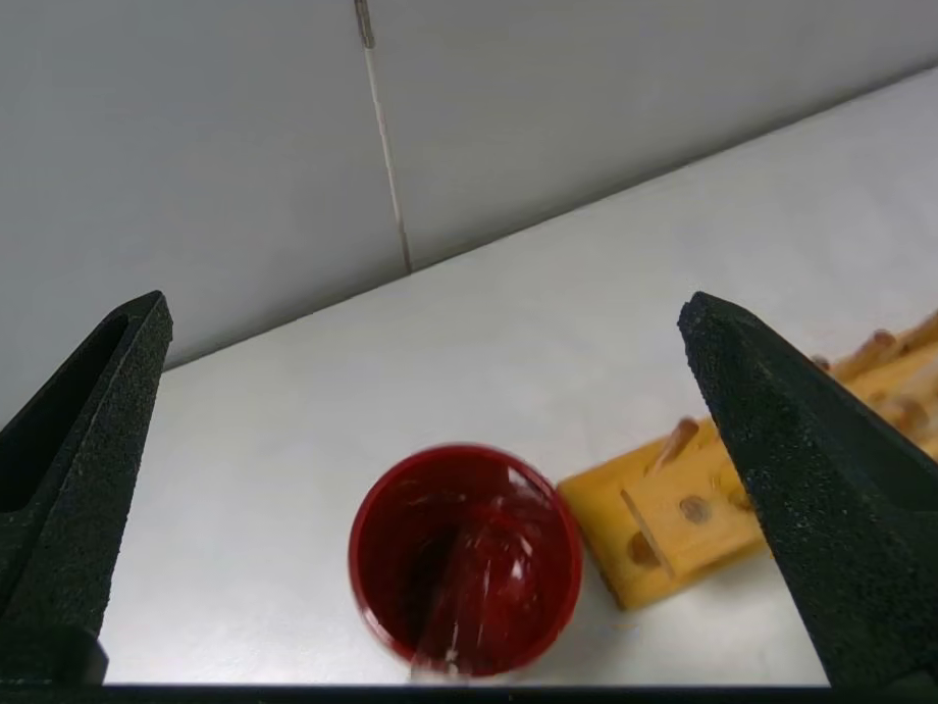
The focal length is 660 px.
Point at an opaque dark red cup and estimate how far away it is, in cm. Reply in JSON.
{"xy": [467, 559], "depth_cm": 30.6}
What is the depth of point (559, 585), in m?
0.238
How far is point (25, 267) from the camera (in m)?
0.315
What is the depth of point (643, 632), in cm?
29.2
